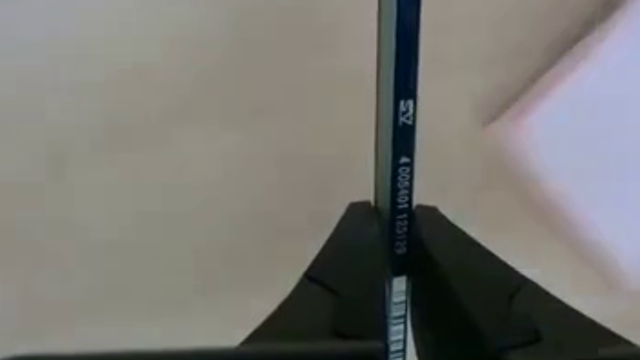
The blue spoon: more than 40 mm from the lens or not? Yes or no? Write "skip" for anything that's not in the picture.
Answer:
skip
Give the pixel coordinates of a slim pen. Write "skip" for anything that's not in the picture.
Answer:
column 395, row 20
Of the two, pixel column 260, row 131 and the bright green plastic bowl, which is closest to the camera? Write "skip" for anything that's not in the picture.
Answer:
skip
